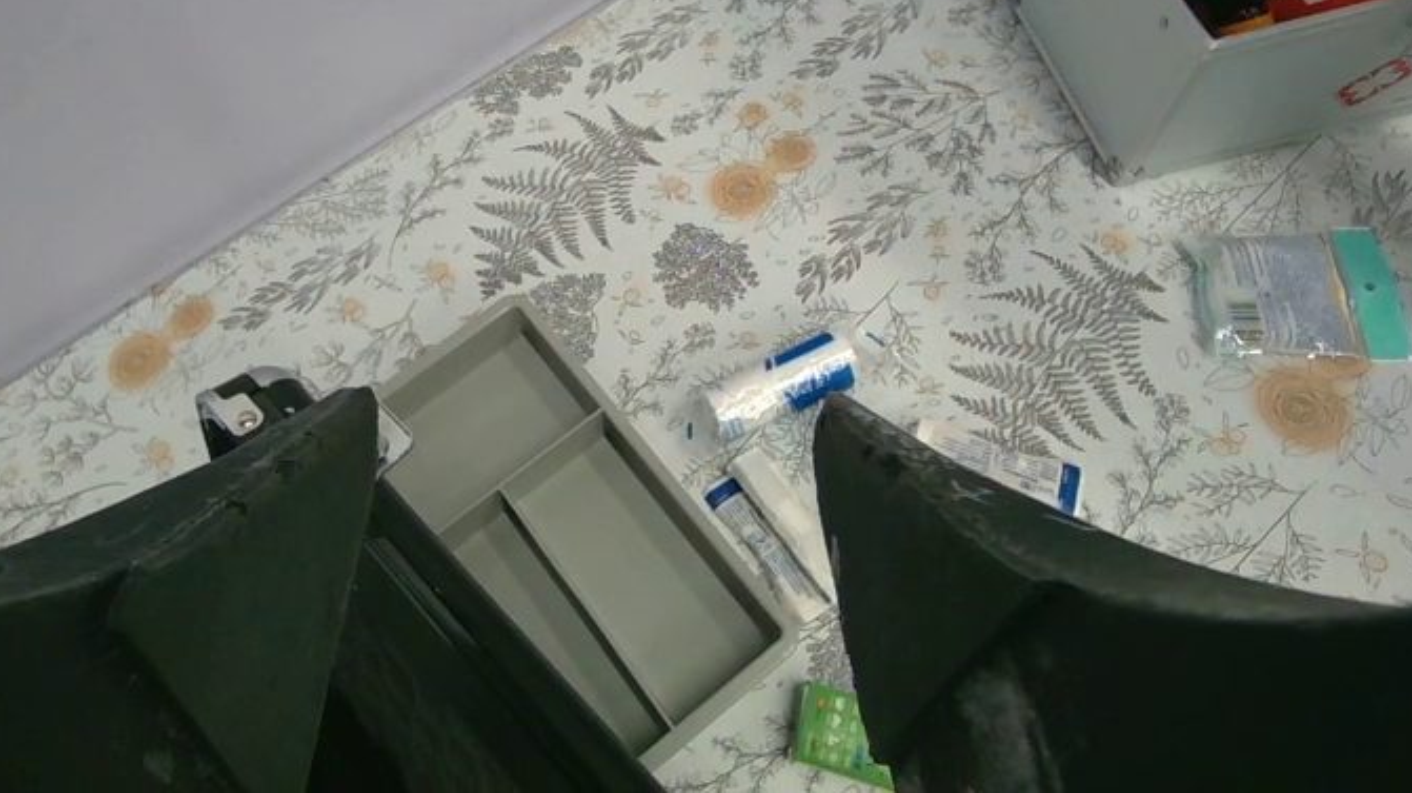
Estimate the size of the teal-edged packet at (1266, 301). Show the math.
Actual span ≈ 10.5 cm
Endpoints: (1196, 306), (1397, 292)
Span in pixels = √((1397 − 1196)² + (306 − 292)²) = 201 px
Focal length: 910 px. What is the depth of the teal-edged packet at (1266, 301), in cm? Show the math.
Distance = focal length × actual span / span in pixels = 910 × 10.5 / 201 = 47.5 cm
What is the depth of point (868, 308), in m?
0.513
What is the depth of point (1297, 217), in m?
0.506
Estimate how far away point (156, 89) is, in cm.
49.8
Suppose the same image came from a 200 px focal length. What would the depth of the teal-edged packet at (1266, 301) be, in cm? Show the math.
Distance = focal length × actual span / span in pixels = 200 × 10.5 / 201 = 10.4 cm
